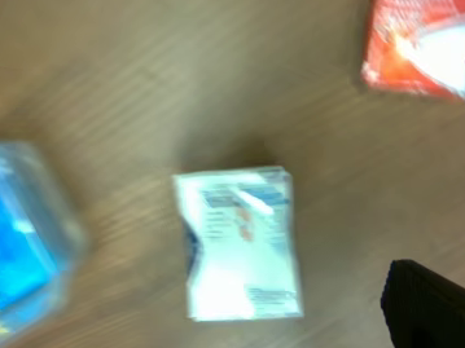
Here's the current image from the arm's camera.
> What is the distance that the fingertips are from the red packet at column 424, row 29?
[a] 11.0 inches [b] 5.5 inches [c] 2.7 inches
[a]
